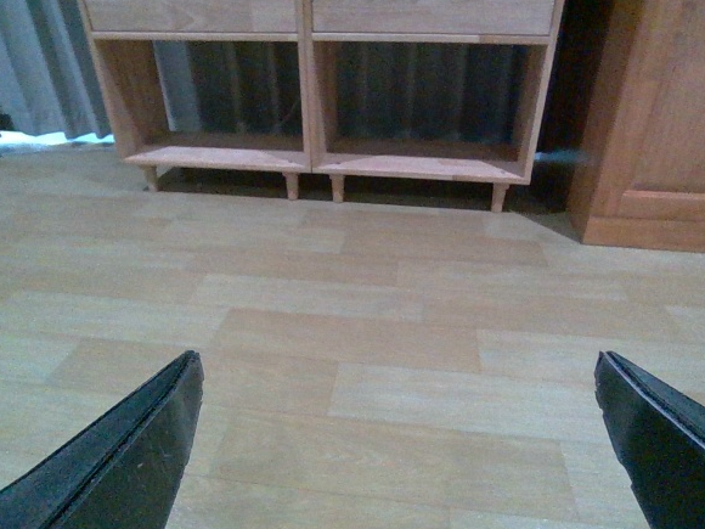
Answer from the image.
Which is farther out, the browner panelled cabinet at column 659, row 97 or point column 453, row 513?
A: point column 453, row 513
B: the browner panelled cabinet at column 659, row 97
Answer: B: the browner panelled cabinet at column 659, row 97
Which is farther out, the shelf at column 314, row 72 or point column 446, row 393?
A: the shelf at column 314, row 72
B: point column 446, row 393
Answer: A: the shelf at column 314, row 72
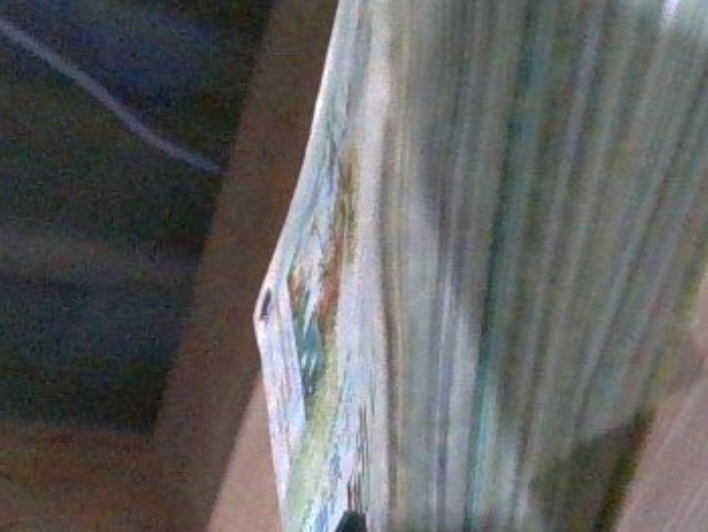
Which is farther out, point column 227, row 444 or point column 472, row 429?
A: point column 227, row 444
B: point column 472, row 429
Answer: A: point column 227, row 444
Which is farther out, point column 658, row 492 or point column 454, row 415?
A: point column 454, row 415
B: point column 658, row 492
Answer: B: point column 658, row 492
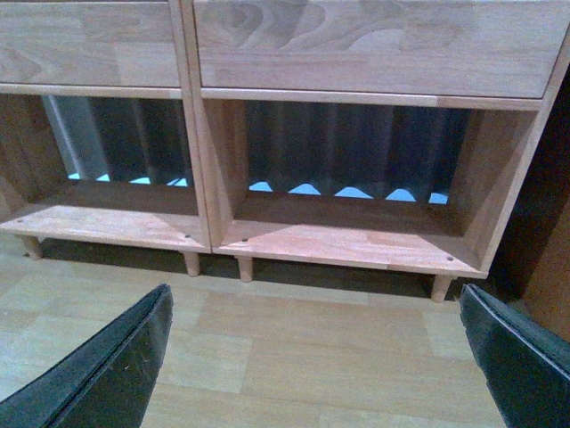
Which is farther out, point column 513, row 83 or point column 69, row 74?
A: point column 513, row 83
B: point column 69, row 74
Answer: B: point column 69, row 74
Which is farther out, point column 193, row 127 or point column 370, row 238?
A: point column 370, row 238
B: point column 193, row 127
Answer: A: point column 370, row 238
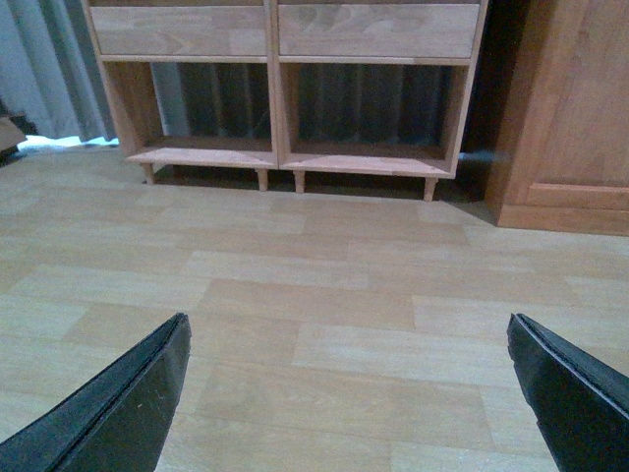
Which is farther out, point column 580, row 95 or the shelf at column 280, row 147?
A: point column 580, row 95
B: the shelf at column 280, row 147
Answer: B: the shelf at column 280, row 147
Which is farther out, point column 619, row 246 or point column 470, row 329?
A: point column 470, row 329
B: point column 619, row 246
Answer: B: point column 619, row 246
